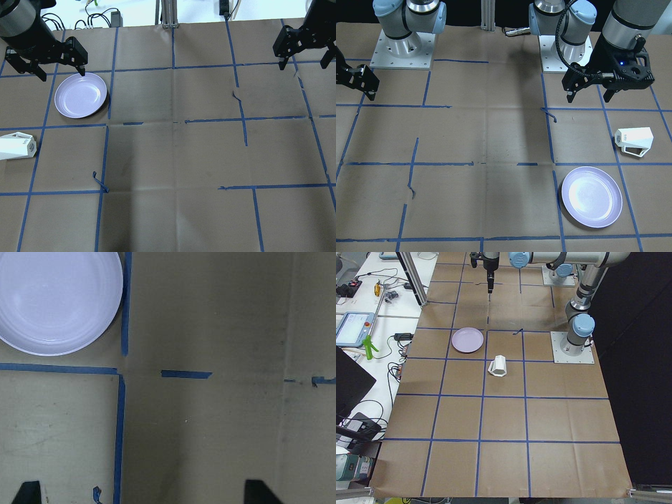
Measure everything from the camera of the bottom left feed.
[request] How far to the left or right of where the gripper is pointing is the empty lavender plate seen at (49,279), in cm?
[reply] left 11.0
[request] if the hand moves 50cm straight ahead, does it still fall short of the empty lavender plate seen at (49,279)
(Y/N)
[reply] N
